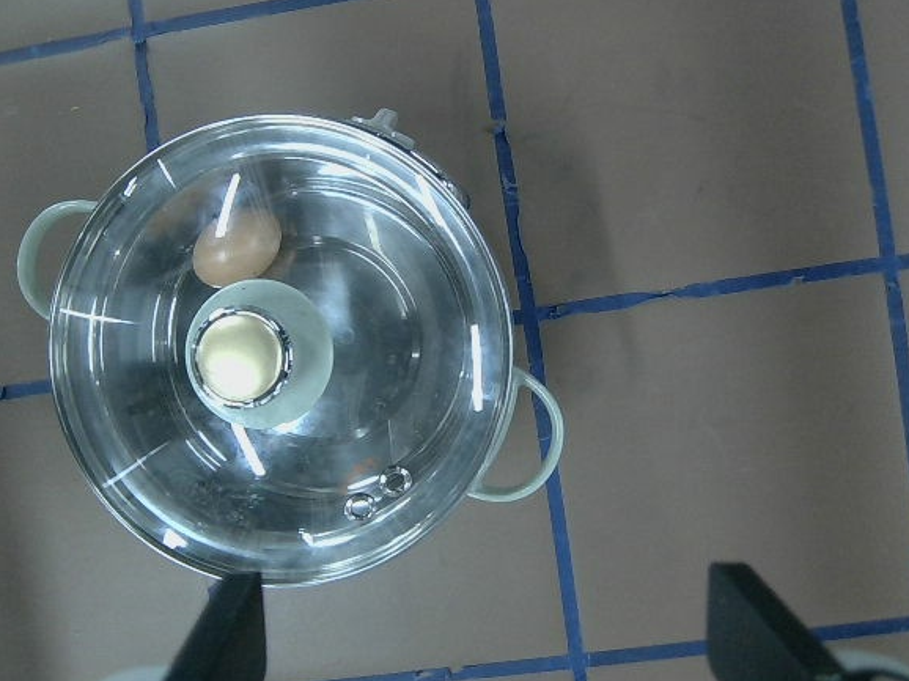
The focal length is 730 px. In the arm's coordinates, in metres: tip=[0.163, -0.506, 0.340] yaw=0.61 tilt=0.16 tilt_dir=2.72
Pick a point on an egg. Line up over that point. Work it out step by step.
Egg: pixel (236, 249)
Where the gripper would land: (487, 455)
Offset right in the image ≈ -0.145 m
Offset up in the image ≈ 0.114 m
Image right, in the arm's axes = (cos(yaw), sin(yaw)) = (cos(0.61), sin(0.61)) = (0.820, 0.573)
Image up, in the arm's axes = (-sin(yaw), cos(yaw)) = (-0.573, 0.820)
Move = offset right × image right + offset up × image up = -0.145 × (0.820, 0.573) + 0.114 × (-0.573, 0.820) = (-0.184, 0.010) m
Goal = tip + move = (0.163, -0.506) + (-0.184, 0.010) = (-0.021, -0.496) m
Distance to move = √((-0.184)² + 0.010²) = 0.184 m
Lined up before moving (within 0.02 m)? 0.184 ≥ 0.02, so no
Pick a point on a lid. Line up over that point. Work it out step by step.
Lid: pixel (282, 338)
Where the gripper would land: (487, 455)
Offset right in the image ≈ -0.086 m
Offset up in the image ≈ 0.057 m
Image right, in the arm's axes = (cos(yaw), sin(yaw)) = (cos(0.61), sin(0.61)) = (0.820, 0.573)
Image up, in the arm's axes = (-sin(yaw), cos(yaw)) = (-0.573, 0.820)
Move = offset right × image right + offset up × image up = -0.086 × (0.820, 0.573) + 0.057 × (-0.573, 0.820) = (-0.103, -0.003) m
Goal = tip + move = (0.163, -0.506) + (-0.103, -0.003) = (0.060, -0.509) m
Distance to move = √((-0.103)² + (-0.003)²) = 0.103 m
Lined up before moving (within 0.02 m)? 0.103 ≥ 0.02, so no
